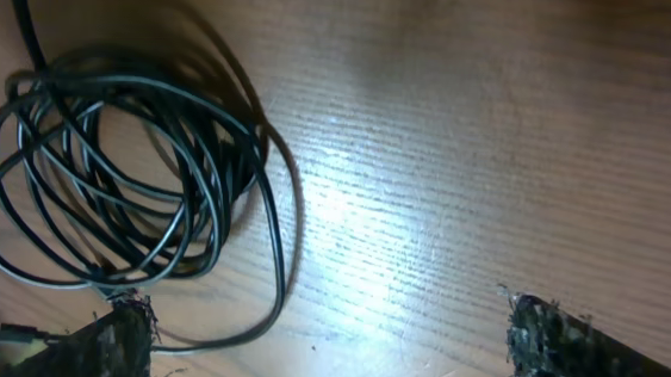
<question>I want to know how far the spot at pixel [129, 53] is from the camera. Reply in plain English.</question>
<answer>Maybe 0.182 m.</answer>
<question>I want to know how far the spot at pixel [525, 146] is from the camera. Reply in plain English.</question>
<answer>Maybe 0.153 m.</answer>
<question>I want to know how far the spot at pixel [73, 90] is from the camera. Reply in plain English.</question>
<answer>Maybe 0.184 m.</answer>
<question>I want to know how far the spot at pixel [105, 216] is from the camera. Reply in plain English.</question>
<answer>Maybe 0.219 m.</answer>
<question>I want to know how far the spot at pixel [104, 369] is from the camera. Reply in plain English.</question>
<answer>Maybe 0.081 m.</answer>
<question>I want to know how far the spot at pixel [385, 266] is from the camera. Reply in plain English.</question>
<answer>Maybe 0.191 m.</answer>
